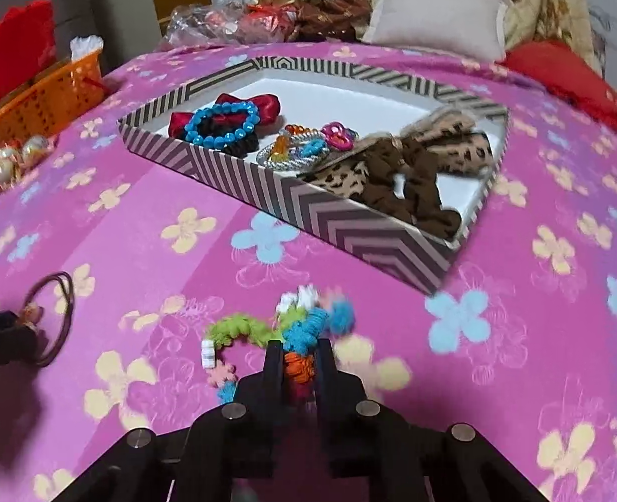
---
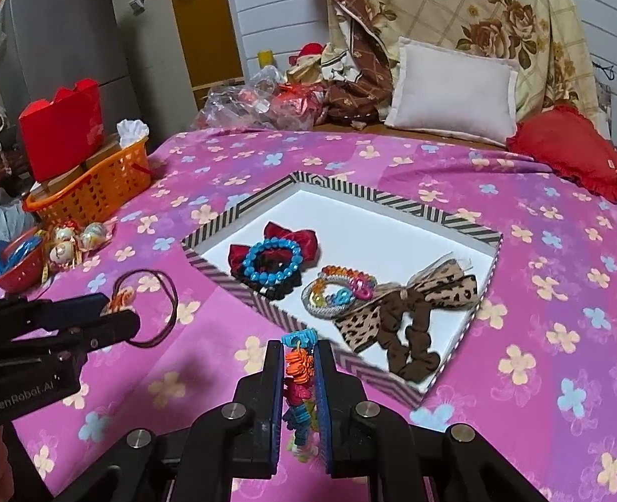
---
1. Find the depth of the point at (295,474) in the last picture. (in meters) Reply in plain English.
0.178m or so.
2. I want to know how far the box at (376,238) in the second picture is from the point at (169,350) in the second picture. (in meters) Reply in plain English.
Roughly 0.274m.
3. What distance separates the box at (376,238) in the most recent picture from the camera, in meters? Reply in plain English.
The box at (376,238) in the most recent picture sits about 0.381m away.
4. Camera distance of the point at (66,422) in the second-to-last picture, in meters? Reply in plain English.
Depth: 0.101m.
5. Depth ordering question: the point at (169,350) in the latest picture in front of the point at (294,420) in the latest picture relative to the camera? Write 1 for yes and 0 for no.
0
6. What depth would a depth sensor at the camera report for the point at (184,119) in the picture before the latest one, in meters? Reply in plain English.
0.242m from the camera.
